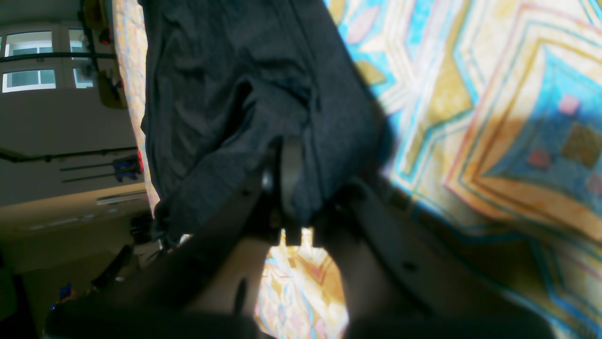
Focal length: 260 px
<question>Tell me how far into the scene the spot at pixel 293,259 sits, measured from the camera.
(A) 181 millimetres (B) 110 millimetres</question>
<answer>A</answer>
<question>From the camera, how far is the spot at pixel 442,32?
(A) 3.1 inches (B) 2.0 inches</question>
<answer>A</answer>
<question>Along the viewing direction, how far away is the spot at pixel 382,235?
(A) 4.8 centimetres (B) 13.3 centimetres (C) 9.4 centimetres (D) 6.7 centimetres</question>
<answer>D</answer>
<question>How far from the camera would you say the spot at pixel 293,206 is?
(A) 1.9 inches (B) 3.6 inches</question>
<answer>B</answer>
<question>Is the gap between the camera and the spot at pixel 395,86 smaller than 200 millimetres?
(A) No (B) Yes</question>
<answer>B</answer>
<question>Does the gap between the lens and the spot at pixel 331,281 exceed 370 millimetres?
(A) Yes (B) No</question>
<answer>B</answer>
